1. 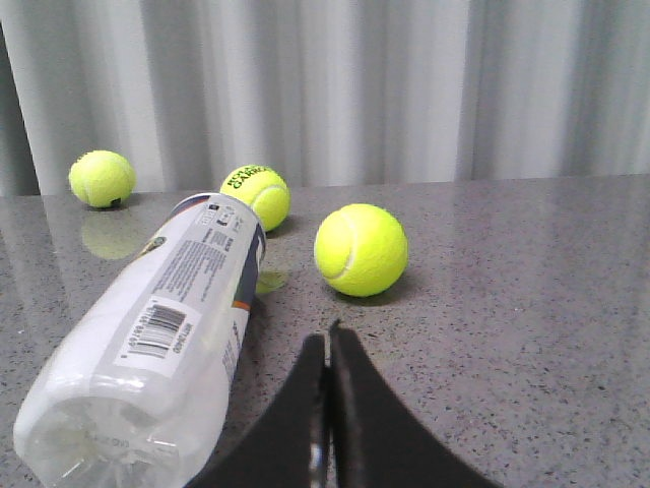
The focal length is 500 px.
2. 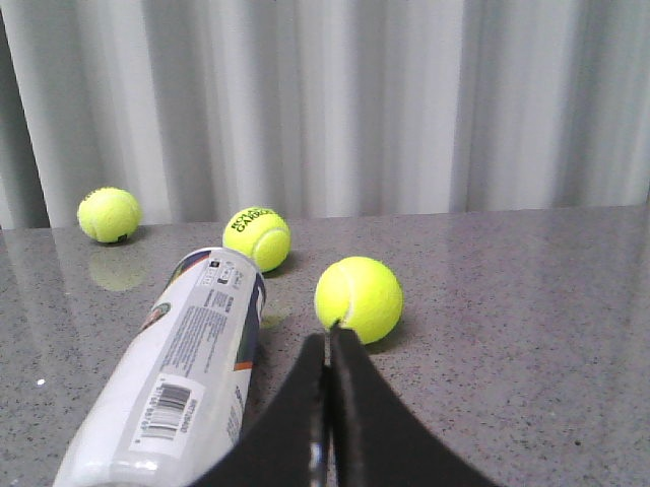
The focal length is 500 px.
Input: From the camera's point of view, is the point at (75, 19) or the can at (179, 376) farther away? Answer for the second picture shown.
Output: The point at (75, 19).
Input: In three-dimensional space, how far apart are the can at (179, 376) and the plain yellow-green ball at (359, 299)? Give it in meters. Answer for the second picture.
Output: 0.150 m.
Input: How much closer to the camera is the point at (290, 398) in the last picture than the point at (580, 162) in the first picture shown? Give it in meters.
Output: 0.599 m.
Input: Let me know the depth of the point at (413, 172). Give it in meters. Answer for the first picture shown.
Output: 0.670 m.
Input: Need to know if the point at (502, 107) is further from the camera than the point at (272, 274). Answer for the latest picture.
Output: Yes.
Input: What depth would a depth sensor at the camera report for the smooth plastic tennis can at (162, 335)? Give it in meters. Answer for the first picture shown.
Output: 0.201 m.
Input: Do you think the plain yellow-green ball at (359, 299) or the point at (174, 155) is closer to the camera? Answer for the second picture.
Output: The plain yellow-green ball at (359, 299).
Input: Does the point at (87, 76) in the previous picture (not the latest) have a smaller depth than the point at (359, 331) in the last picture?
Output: No.
